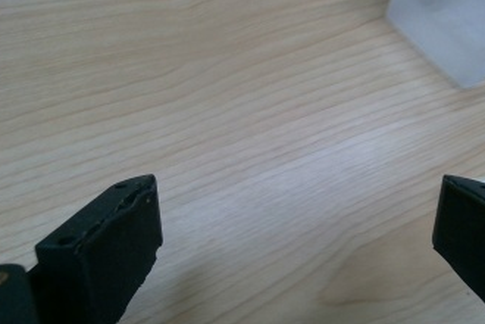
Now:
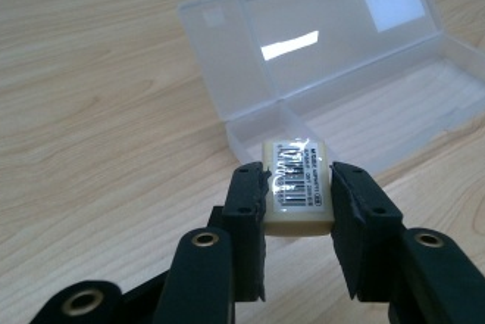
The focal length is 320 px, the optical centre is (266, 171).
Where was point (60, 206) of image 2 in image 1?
[220, 49]
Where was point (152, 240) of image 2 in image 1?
[323, 88]
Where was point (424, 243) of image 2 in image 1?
on the gripper
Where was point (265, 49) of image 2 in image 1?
out of view
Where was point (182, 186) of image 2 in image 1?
[343, 46]
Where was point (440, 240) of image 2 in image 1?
on the gripper
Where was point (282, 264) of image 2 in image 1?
[463, 124]
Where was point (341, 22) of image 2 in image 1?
out of view
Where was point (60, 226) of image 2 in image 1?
[224, 65]
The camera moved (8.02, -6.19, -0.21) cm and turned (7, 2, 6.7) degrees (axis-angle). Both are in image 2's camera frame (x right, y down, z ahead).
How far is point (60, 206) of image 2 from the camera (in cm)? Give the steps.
In image 1: (220, 49)
Lens distortion: small
Corrected for the turn = (220, 49) rotated by (-7, -2, -6.7) degrees = (199, 98)
Parallax in x = 199 - 60 = 139 px
Pixels from centre = 199 - 266 = -67 px
Depth = (focal length · move right - pixels from centre · move ahead) / parallax = (320 · 8.02 - (-67) · (-0.21)) / 139 = (2566.4 - 14.07) / 139 = 2552.33 / 139 = 18.4 cm
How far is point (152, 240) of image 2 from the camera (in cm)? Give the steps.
In image 1: (323, 88)
Lens distortion: small
Corrected for the turn = (323, 88) rotated by (-7, -2, -6.7) degrees = (303, 124)
Parallax in x = 303 - 152 = 151 px
Pixels from centre = 303 - 266 = 37 px
Depth = (focal length · move right - pixels from centre · move ahead) / parallax = (320 · 8.02 - 37 · (-0.21)) / 151 = (2566.4 - (-7.77)) / 151 = 2574.17 / 151 = 17.0 cm
